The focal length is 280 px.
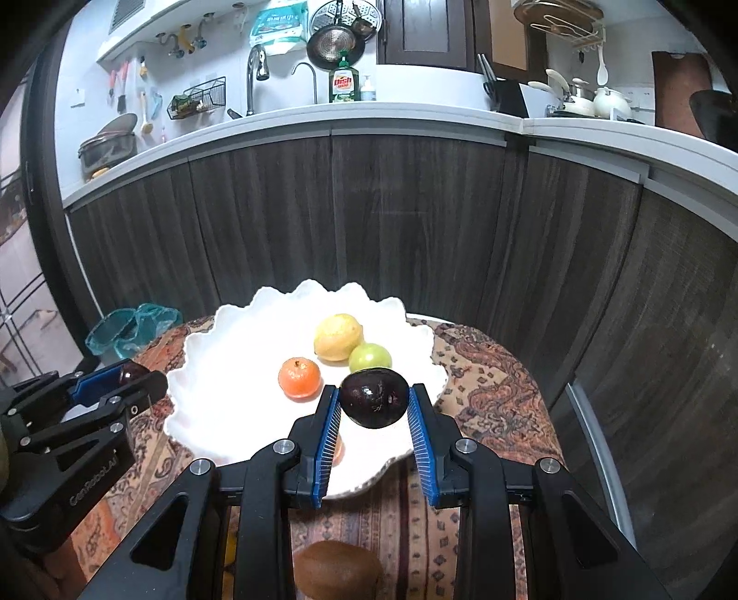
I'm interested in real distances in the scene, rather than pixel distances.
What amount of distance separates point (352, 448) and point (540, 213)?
21.21 inches

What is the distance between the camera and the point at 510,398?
0.297m

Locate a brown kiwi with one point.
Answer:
(339, 570)

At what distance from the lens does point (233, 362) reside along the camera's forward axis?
316 mm

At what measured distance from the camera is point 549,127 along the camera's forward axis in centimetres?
35.8

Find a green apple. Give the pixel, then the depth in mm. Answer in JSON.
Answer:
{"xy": [369, 357], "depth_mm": 290}

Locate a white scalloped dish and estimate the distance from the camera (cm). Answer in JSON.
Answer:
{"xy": [222, 406], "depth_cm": 27.4}

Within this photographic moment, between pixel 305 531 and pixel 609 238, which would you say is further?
pixel 609 238

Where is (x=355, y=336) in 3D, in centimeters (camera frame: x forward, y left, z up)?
(32.0, 2.0, -2.1)

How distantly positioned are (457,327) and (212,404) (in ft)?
1.098

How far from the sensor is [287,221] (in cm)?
66.0

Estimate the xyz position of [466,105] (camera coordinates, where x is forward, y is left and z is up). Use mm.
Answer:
(852, -368, 843)

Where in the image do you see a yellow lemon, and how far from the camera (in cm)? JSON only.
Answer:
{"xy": [338, 337], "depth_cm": 31.5}

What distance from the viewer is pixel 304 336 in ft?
1.193

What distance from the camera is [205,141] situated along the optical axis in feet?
1.680

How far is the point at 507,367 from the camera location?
1.107 feet

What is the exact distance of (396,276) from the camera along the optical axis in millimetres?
735

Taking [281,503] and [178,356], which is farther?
[178,356]

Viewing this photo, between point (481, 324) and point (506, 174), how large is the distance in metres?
0.437

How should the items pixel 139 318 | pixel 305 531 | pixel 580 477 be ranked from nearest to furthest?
pixel 305 531
pixel 580 477
pixel 139 318

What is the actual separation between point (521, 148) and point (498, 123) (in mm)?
84
